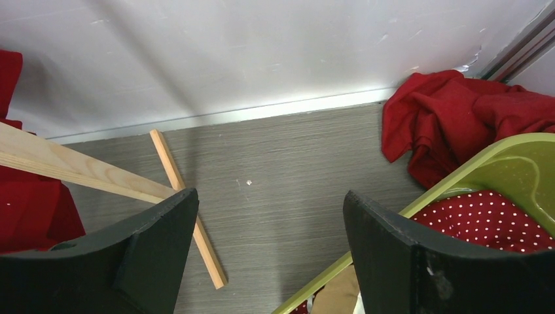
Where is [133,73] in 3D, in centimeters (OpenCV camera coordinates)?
(-18.7, -11.6, 37.5)

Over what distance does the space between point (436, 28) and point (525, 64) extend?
151 mm

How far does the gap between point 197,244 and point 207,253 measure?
0.020 meters

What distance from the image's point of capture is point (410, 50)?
38.5 cm

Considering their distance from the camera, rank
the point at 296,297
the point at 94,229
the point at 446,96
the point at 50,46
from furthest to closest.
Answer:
the point at 94,229, the point at 446,96, the point at 50,46, the point at 296,297

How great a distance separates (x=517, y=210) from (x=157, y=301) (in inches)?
16.17

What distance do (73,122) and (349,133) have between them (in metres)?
0.465

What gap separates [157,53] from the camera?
0.343 meters

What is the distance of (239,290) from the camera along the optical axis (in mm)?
403

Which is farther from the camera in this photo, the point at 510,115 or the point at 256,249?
the point at 256,249

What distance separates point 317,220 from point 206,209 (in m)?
0.171

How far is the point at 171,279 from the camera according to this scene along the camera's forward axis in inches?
4.44

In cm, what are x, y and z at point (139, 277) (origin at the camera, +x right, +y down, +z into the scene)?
(-4.1, 3.6, 8.6)

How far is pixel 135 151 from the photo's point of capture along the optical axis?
19.19 inches

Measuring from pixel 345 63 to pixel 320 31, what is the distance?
79 millimetres

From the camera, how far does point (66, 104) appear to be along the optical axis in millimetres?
430

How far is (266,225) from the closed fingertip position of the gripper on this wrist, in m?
0.286

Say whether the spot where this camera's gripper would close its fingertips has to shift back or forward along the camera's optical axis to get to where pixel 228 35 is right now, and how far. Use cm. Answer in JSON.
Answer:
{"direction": "forward", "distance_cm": 17.7}

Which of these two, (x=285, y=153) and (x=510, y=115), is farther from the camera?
(x=285, y=153)

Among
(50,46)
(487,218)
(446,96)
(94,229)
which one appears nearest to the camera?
(50,46)

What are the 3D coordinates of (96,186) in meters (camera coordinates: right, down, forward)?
(-0.154, 0.022, 0.243)

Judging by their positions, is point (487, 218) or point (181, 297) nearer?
point (487, 218)

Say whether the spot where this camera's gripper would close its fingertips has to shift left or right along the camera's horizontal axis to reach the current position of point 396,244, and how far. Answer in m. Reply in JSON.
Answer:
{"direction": "right", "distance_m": 0.040}

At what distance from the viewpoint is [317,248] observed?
40.6 centimetres

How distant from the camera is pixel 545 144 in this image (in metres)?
0.253

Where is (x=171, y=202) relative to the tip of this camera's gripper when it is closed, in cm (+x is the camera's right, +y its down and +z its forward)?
(-4.0, 0.0, -3.0)

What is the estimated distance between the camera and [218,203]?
443 mm
